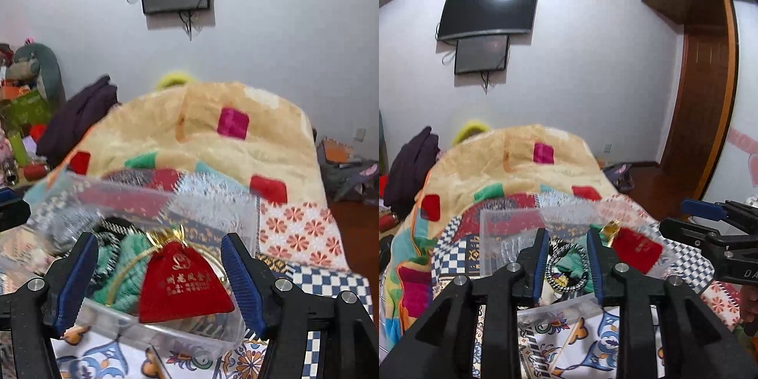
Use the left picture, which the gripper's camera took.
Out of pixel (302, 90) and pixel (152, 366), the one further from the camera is pixel (302, 90).
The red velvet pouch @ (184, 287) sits 16 cm from the camera.
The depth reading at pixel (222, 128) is 64 cm.
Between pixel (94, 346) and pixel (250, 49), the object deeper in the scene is pixel (250, 49).
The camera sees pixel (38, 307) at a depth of 6 cm.
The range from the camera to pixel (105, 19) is 119 cm.
